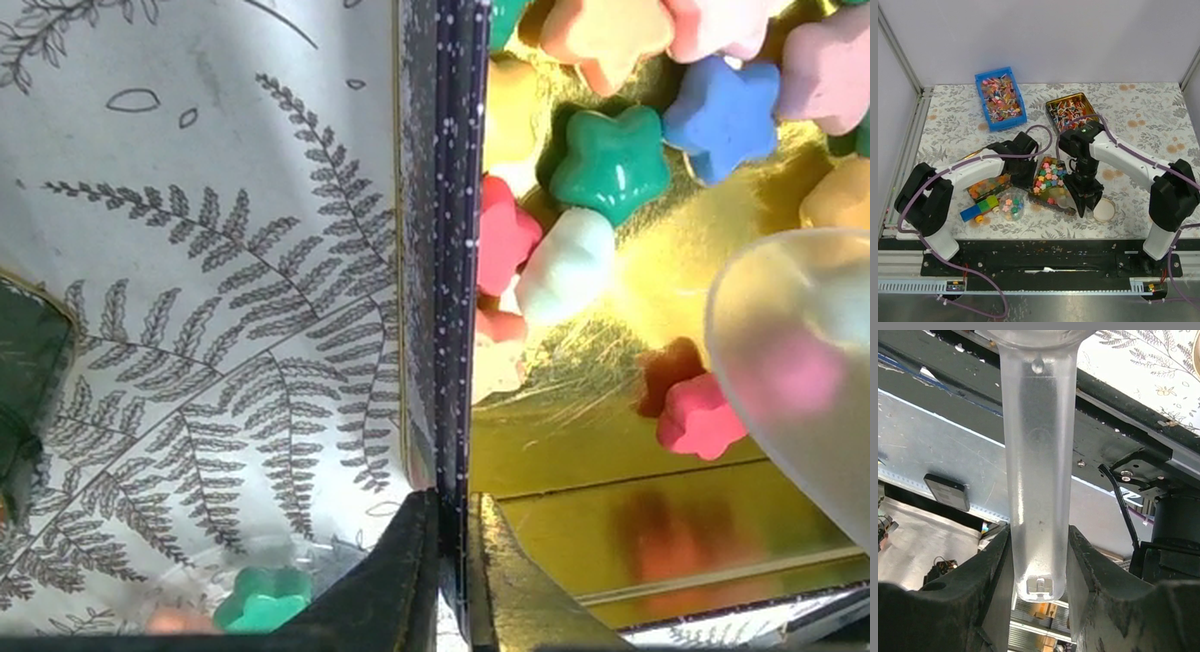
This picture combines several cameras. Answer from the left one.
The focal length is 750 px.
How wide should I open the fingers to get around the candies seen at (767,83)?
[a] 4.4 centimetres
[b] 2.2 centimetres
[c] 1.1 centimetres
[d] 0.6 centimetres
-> b
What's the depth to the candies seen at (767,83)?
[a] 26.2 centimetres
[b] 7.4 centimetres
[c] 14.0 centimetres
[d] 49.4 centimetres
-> c
